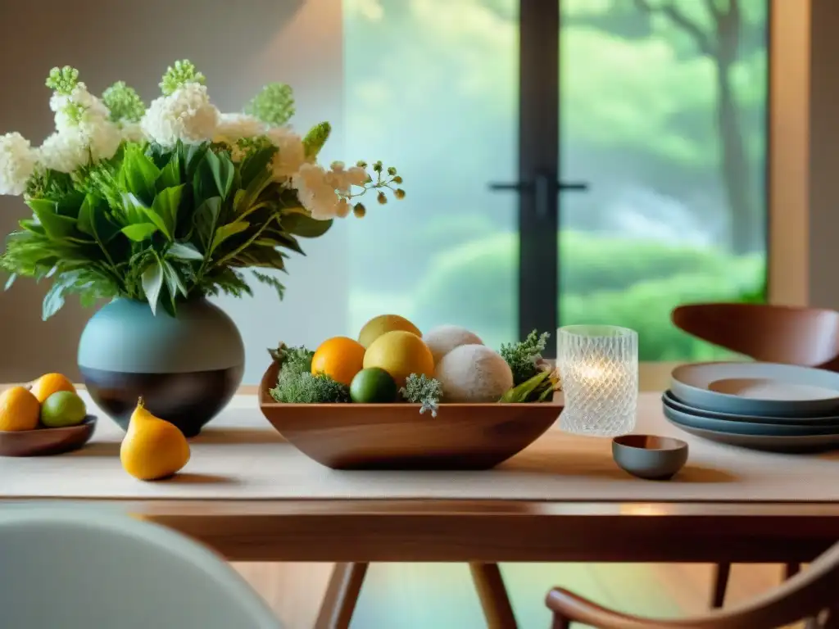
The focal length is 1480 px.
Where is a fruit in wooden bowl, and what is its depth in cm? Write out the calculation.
Pixel: (400, 421)
Edge pixels: (259, 404), (546, 428)
Size in the image = sqrt((546 - 259)^2 + (428 - 404)^2) = 288 px
Actual size: about 30.4 cm
Distance = focal length * actual size / size in the image = 1480 * 30.4 / 288 = 156.2 cm
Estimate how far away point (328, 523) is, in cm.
145.0
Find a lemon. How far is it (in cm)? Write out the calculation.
Pixel: (399, 355)
Edge pixels: (367, 350), (433, 361)
Size in the image = sqrt((433 - 367)^2 + (361 - 350)^2) = 67 px
Actual size: about 7.3 cm
Distance = focal length * actual size / size in the image = 1480 * 7.3 / 67 = 161.3 cm
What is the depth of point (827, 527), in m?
1.459
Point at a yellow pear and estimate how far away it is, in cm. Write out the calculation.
Pixel: (152, 446)
Edge pixels: (132, 414), (170, 476)
Size in the image = sqrt((170 - 132)^2 + (476 - 414)^2) = 73 px
Actual size: about 7.7 cm
Distance = focal length * actual size / size in the image = 1480 * 7.7 / 73 = 156.1 cm
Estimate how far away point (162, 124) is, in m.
1.648
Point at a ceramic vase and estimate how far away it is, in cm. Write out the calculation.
Pixel: (162, 360)
Edge pixels: (78, 355), (242, 368)
Size in the image = sqrt((242 - 78)^2 + (368 - 355)^2) = 165 px
Actual size: about 19.2 cm
Distance = focal length * actual size / size in the image = 1480 * 19.2 / 165 = 172.2 cm
